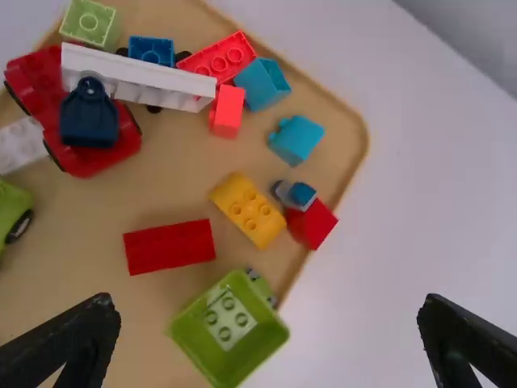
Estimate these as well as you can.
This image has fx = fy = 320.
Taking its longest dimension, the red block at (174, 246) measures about 63 millimetres.
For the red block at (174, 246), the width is 32 millimetres.
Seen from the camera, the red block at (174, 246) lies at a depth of 239 millimetres.
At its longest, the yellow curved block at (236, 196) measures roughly 60 millimetres.
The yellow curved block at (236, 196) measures 31 millimetres across.
